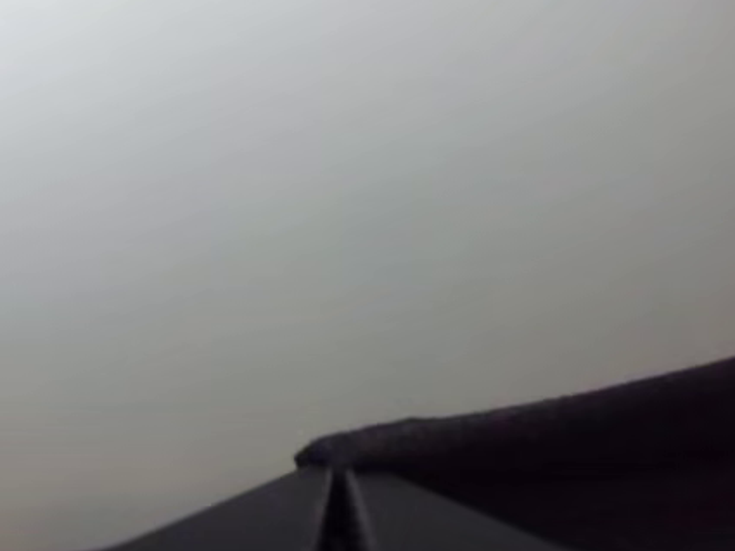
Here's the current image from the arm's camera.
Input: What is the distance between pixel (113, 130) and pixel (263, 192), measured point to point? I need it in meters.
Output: 0.192 meters
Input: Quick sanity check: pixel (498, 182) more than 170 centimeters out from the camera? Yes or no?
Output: no
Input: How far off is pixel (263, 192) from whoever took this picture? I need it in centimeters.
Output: 68.7 centimeters
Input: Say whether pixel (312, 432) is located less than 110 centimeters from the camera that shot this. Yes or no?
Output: yes
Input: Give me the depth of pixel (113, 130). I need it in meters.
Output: 0.626 meters
